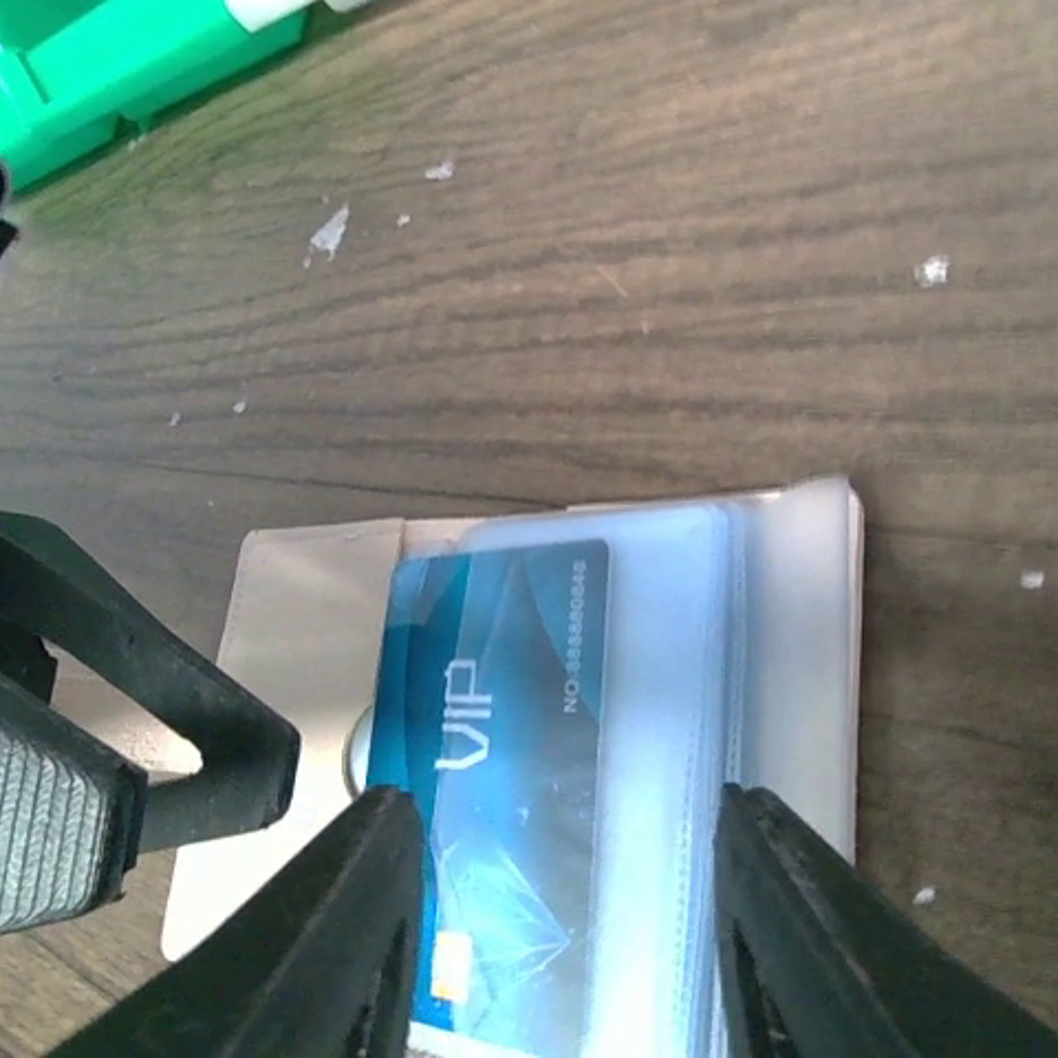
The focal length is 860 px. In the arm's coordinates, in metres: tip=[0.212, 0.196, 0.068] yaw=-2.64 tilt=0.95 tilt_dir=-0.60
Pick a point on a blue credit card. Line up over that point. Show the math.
Blue credit card: at (505, 730)
Where the gripper would land: (727, 848)
Offset right in the image: about -0.041 m
Offset up in the image: about 0.020 m
Image right, in the arm's axes = (cos(yaw), sin(yaw)) = (cos(-2.64), sin(-2.64)) = (-0.877, -0.481)
Image up, in the arm's axes = (-sin(yaw), cos(yaw)) = (0.481, -0.877)
Move = offset right * image right + offset up * image up = -0.041 * (-0.877, -0.481) + 0.020 * (0.481, -0.877) = (0.046, 0.002) m
New position = tip + move = (0.212, 0.196) + (0.046, 0.002) = (0.258, 0.198) m
Length of the move = sqrt(0.046^2 + 0.002^2) = 0.046 m
Lined up before moving (within 0.02 m)? 0.046 >= 0.02, so no
